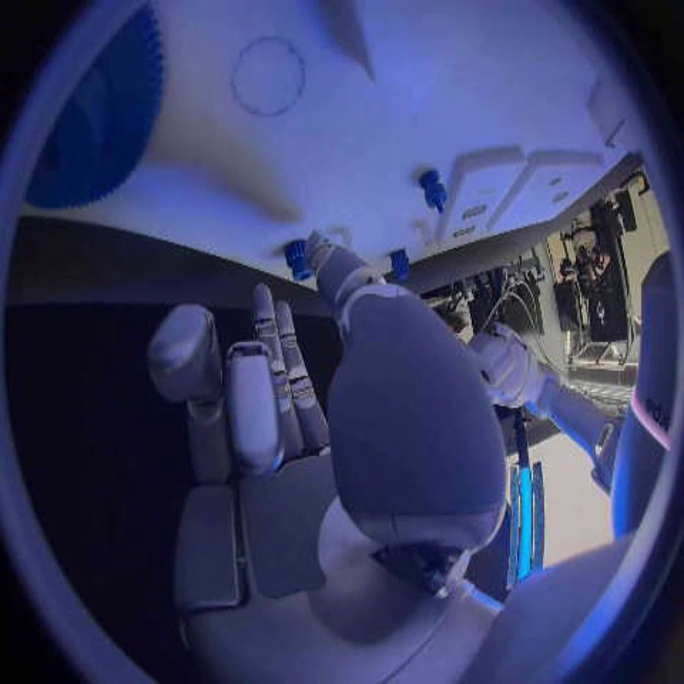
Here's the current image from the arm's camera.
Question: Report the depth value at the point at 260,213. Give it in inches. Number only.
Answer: 3.8

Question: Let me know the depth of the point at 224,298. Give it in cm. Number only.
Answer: 20.6

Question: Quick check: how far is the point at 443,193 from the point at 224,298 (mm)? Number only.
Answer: 234

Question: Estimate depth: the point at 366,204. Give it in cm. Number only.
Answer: 11.8

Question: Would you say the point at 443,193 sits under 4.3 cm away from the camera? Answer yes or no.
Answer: no

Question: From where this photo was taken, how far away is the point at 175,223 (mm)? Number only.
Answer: 73

